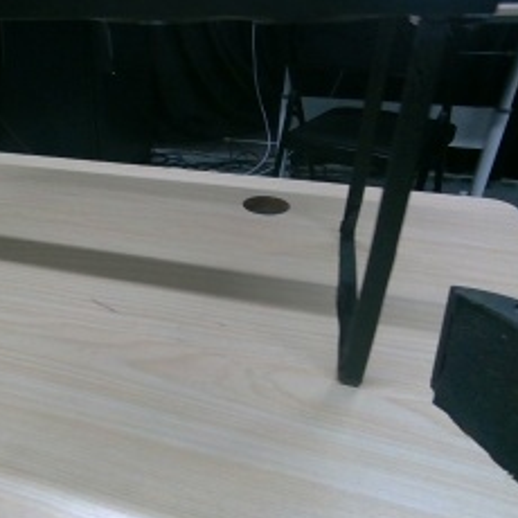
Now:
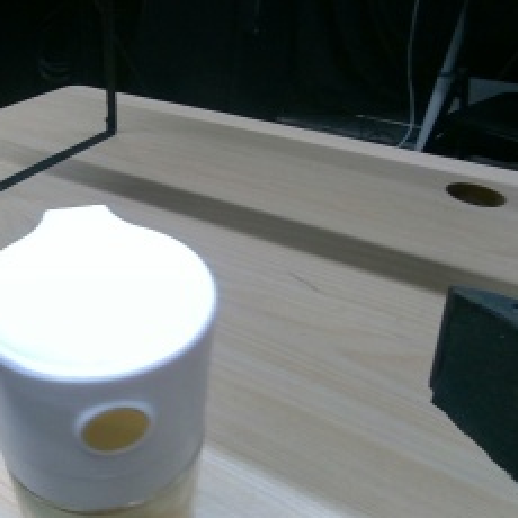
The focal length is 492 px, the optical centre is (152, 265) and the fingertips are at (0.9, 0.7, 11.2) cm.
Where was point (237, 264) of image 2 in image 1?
[44, 299]
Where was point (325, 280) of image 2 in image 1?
[123, 301]
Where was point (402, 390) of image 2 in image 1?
[172, 387]
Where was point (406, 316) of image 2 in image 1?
[187, 321]
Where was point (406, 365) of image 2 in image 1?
[179, 365]
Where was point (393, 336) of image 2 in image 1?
[172, 341]
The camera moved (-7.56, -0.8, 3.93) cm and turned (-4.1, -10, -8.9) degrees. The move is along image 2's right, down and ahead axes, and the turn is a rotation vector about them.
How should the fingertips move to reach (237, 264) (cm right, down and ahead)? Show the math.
In image 1: (44, 299)
Lens distortion: small
Without the rotation = (44, 299) rotated by (4.1, 10, 8.9) degrees = (130, 253)
Disparity in x = 130 - 237 = -107 px
Pixels from centre = 130 - 152 = -22 px
Depth = (focal length * move right - pixels from centre * move ahead) / disparity = (492 * (-7.56) - (-22) * 3.93) / (-107) = (-3719.52 - (-86.46)) / (-107) = -3633.06 / (-107) = 34.0 cm
Right of the camera = (x - centre x) * depth / focal length = (237 - 152) * 34.0 / 492 = 5.9 cm
Down from the camera = (y - centre y) * depth / focal length = (264 - 265) * 34.0 / 492 = -0.1 cm
Offset = (right, down, depth) - fingertips = (5.9, -0.1, 34.0) - (0.9, 0.7, 11.2) = (5.0, -0.8, 22.8) cm
Would closing now pinch that exact spot? no
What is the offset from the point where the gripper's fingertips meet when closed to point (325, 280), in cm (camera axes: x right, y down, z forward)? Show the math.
In image 1: (123, 301)
Lens distortion: small
Without the rotation = (123, 301) rotated by (4.1, 10, 8.9) degrees = (206, 268)
Disparity in x = 206 - 325 = -119 px
Pixels from centre = 206 - 152 = 54 px
Depth = (focal length * move right - pixels from centre * move ahead) / disparity = (492 * (-7.56) - 54 * 3.93) / (-119) = (-3719.52 - 212.22) / (-119) = -3931.74 / (-119) = 33.0 cm
Right of the camera = (x - centre x) * depth / focal length = (325 - 152) * 33.0 / 492 = 11.6 cm
Down from the camera = (y - centre y) * depth / focal length = (280 - 265) * 33.0 / 492 = 1.0 cm
Offset = (right, down, depth) - fingertips = (11.6, 1.0, 33.0) - (0.9, 0.7, 11.2) = (10.7, 0.3, 21.8) cm
Would closing now pinch that exact spot? no
